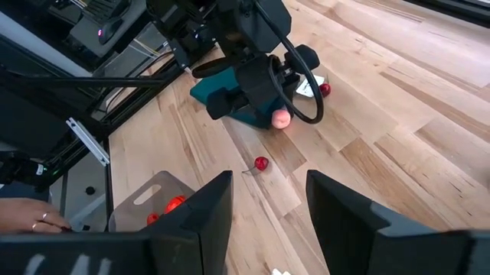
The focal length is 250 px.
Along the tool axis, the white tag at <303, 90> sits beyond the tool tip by 36.2 centimeters.
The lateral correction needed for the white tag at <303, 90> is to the right.
